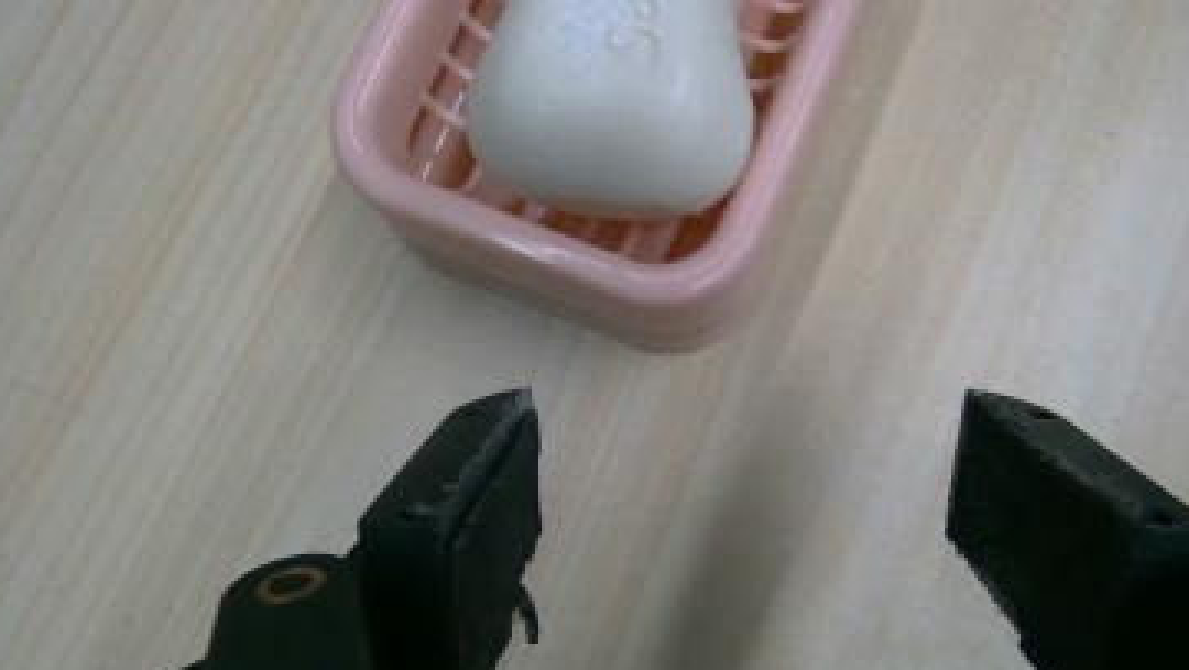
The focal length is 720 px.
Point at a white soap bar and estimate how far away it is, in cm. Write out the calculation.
Pixel: (609, 107)
Edges: (467, 108), (751, 108)
Size in the image = 751 - 467 = 284 px
Actual size ≈ 4.8 cm
Depth = focal length × actual size / size in the image = 720 × 4.8 / 284 = 12.2 cm
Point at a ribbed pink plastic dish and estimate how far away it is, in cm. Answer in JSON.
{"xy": [655, 278], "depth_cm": 12.4}
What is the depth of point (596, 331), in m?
0.156
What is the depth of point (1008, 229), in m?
0.159
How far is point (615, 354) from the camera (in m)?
0.157
